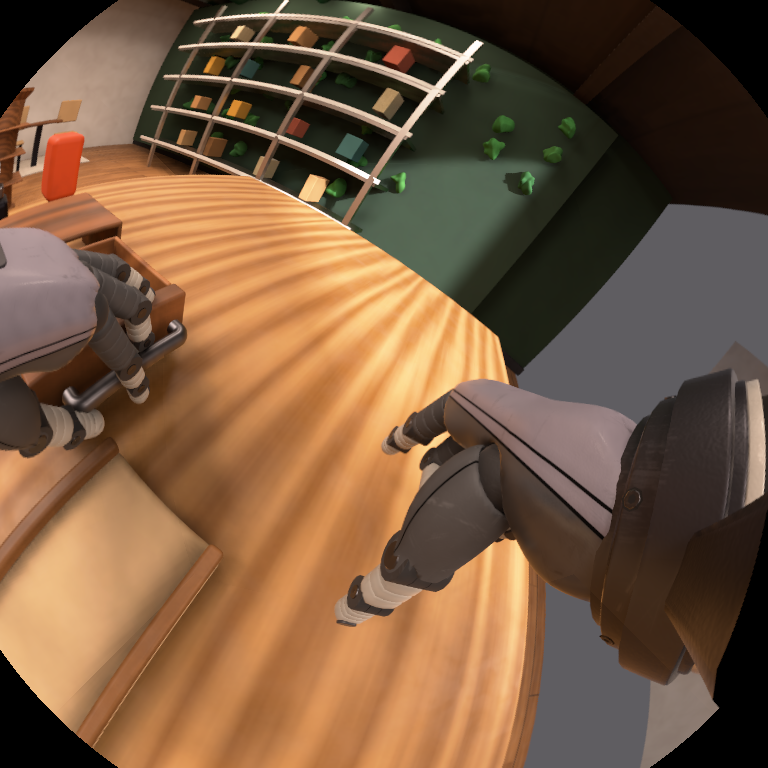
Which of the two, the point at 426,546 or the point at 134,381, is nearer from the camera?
the point at 426,546

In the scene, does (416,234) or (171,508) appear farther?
(416,234)

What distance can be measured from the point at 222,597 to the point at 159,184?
0.758 metres

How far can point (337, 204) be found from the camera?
2.463 m

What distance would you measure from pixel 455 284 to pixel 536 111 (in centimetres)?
205.1

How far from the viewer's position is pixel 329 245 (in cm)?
56.4

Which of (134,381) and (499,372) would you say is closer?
(134,381)

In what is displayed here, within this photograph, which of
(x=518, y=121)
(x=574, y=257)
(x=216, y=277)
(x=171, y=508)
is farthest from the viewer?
(x=574, y=257)

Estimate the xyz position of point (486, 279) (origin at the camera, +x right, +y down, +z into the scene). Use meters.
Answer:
(1.005, -1.025, 2.507)

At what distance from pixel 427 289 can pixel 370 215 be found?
226.5 centimetres

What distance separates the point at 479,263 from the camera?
2.444 m

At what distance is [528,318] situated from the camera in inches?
117.58

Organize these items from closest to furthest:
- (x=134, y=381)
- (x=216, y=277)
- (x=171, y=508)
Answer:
(x=134, y=381)
(x=171, y=508)
(x=216, y=277)

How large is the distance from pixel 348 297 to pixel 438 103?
2.518 metres

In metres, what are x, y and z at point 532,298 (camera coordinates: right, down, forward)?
(1.722, -0.991, 2.850)

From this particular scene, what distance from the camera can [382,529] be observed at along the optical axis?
0.671 feet

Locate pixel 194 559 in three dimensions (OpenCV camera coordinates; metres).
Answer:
(-0.104, 0.096, 0.108)

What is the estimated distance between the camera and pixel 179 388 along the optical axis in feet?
0.602

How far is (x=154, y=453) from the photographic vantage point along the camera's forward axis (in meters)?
0.142

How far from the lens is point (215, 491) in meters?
0.154

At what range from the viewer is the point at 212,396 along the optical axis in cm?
19.8

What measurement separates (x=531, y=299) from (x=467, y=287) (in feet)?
3.011

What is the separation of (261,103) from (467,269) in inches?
124.51
